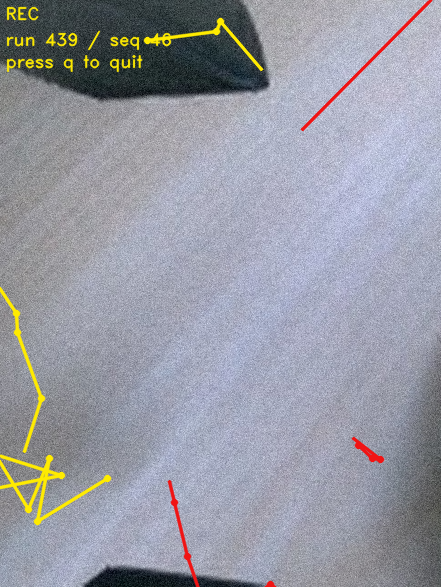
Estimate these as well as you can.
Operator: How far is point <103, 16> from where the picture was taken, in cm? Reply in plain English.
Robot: The distance from the camera to point <103, 16> comes out to 7.2 cm.
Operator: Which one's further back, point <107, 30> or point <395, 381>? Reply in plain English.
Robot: Between point <107, 30> and point <395, 381>, the object deeper in the scene is point <395, 381>.
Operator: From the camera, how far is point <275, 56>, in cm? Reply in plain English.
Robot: In camera coordinates, point <275, 56> has a depth of 15.7 cm.
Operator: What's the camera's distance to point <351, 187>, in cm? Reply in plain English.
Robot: Along the camera's viewing axis, point <351, 187> is 15.9 cm out.
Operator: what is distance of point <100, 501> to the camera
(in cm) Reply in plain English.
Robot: Relative to the camera, point <100, 501> sits at a depth of 14.7 cm.
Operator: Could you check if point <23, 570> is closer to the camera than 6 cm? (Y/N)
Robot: N
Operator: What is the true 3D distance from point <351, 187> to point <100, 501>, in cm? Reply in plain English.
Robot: The vector from point <351, 187> to point <100, 501> has a length of 7.7 cm.
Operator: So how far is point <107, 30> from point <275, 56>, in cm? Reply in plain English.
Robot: The actual distance between point <107, 30> and point <275, 56> is close to 8.6 cm.
